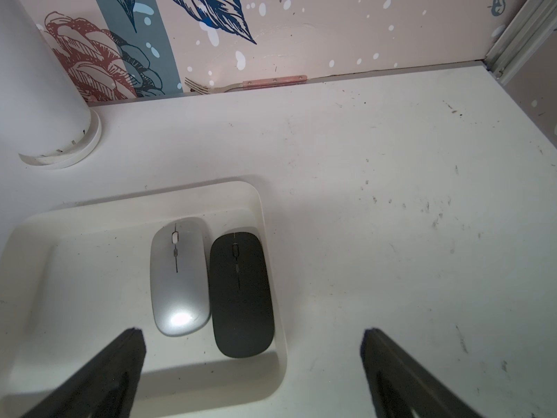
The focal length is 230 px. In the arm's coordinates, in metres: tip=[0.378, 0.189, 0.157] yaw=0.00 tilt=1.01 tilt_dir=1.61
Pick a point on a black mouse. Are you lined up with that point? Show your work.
Black mouse: pixel (241, 302)
Going straight down, the gripper lands at: (258, 350)
Offset right in the picture ≈ -0.016 m
Offset up in the picture ≈ 0.036 m
Picture right, in the arm's axes = (cos(yaw), sin(yaw)) = (cos(0.00), sin(0.00)) = (1.000, 0.000)
Picture up, in the arm's axes = (-sin(yaw), cos(yaw)) = (0.000, 1.000)
Move = offset right × picture right + offset up × picture up = -0.016 × (1.000, 0.000) + 0.036 × (0.000, 1.000) = (-0.016, 0.036) m
Goal = tip + move = (0.378, 0.189) + (-0.016, 0.036) = (0.362, 0.225) m
Distance to move = √((-0.016)² + 0.036²) = 0.039 m
Lined up (within 0.02 m)? 0.039 ≥ 0.02, so no
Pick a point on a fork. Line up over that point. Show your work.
Fork: pixel (278, 83)
Going straight down, the gripper lands at: (258, 350)
Offset right in the picture ≈ 0.039 m
Offset up in the picture ≈ 0.403 m
Picture right, in the arm's axes = (cos(yaw), sin(yaw)) = (cos(0.00), sin(0.00)) = (1.000, 0.000)
Picture up, in the arm's axes = (-sin(yaw), cos(yaw)) = (0.000, 1.000)
Move = offset right × picture right + offset up × picture up = 0.039 × (1.000, 0.000) + 0.403 × (0.000, 1.000) = (0.039, 0.403) m
Goal = tip + move = (0.378, 0.189) + (0.039, 0.403) = (0.417, 0.592) m
Distance to move = √(0.039² + 0.403²) = 0.405 m
Lined up before the move (within 0.02 m)? 0.405 ≥ 0.02, so no
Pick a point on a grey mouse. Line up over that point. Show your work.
Grey mouse: pixel (178, 267)
Going straight down, the gripper lands at: (258, 350)
Offset right in the picture ≈ -0.079 m
Offset up in the picture ≈ 0.066 m
Picture right, in the arm's axes = (cos(yaw), sin(yaw)) = (cos(0.00), sin(0.00)) = (1.000, 0.000)
Picture up, in the arm's axes = (-sin(yaw), cos(yaw)) = (0.000, 1.000)
Move = offset right × picture right + offset up × picture up = -0.079 × (1.000, 0.000) + 0.066 × (0.000, 1.000) = (-0.079, 0.066) m
Goal = tip + move = (0.378, 0.189) + (-0.079, 0.066) = (0.299, 0.255) m
Distance to move = √((-0.079)² + 0.066²) = 0.103 m
Lined up before the move (within 0.02 m)? 0.103 ≥ 0.02, so no
